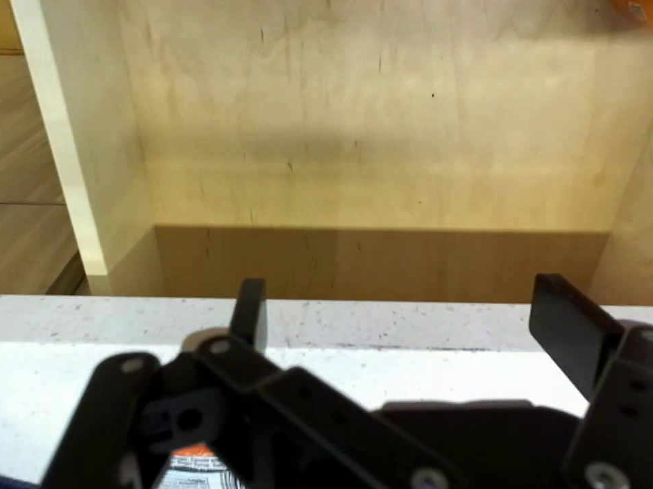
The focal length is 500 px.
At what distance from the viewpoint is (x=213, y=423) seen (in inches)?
4.64

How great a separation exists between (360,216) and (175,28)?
176 millimetres

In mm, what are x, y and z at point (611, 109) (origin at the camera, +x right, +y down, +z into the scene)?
(180, -86, 325)

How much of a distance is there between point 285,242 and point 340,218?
1.83 inches

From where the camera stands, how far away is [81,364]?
23.4 cm

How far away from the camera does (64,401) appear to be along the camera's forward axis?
9.77 inches

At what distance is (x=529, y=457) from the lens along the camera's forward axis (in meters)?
0.09

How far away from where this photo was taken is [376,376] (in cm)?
24.0

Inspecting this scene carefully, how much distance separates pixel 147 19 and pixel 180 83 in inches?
1.62

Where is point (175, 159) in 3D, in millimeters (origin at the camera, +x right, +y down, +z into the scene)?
(-106, -60, 347)

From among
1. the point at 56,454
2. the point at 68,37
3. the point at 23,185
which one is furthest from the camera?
the point at 23,185

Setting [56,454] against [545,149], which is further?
[545,149]

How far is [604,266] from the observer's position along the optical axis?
14.77 inches

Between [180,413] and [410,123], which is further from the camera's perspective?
[410,123]

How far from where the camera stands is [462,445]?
8.8 cm

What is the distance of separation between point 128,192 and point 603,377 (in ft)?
0.98

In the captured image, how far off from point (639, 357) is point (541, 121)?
0.826 ft

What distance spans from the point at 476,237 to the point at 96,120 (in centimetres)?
26.8

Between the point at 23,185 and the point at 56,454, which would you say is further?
the point at 23,185

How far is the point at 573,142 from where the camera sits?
33.7 cm

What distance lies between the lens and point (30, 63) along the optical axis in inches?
8.94

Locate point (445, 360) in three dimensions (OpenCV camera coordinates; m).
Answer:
(0.055, 0.054, 0.233)

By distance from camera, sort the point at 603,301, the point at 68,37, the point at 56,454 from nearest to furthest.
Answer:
the point at 56,454 → the point at 68,37 → the point at 603,301
